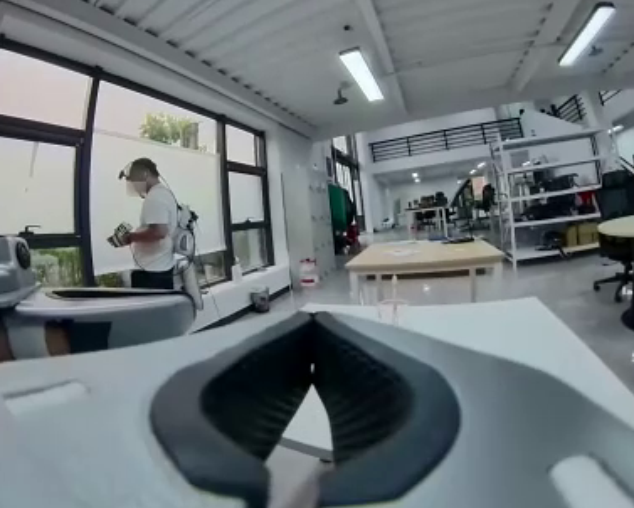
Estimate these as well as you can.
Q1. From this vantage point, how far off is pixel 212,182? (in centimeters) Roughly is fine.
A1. About 291 centimeters from the camera.

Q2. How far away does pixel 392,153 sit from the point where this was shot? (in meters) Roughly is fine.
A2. About 4.70 meters from the camera.

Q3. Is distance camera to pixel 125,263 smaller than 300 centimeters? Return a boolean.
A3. True

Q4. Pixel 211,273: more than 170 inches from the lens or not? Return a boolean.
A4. False

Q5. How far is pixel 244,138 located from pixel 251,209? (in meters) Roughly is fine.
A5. Roughly 1.07 meters.

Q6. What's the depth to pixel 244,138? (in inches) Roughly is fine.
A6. The camera is 134 inches from pixel 244,138.

